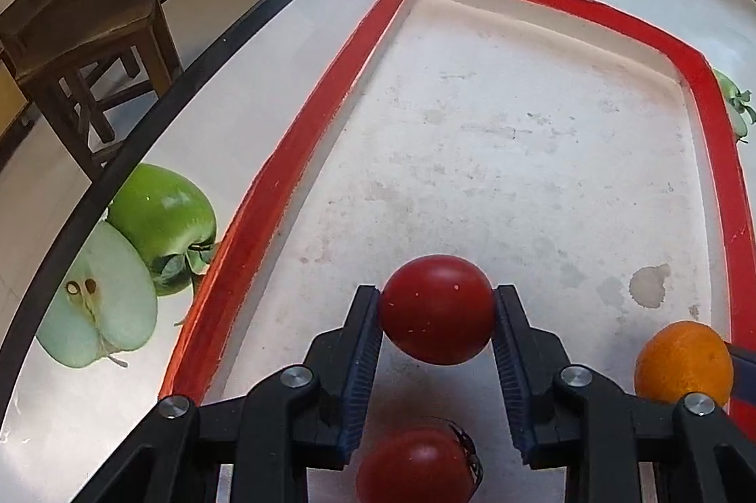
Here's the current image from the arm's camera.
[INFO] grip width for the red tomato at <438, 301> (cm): 3.1
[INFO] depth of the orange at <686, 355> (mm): 101
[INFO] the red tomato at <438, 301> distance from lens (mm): 105
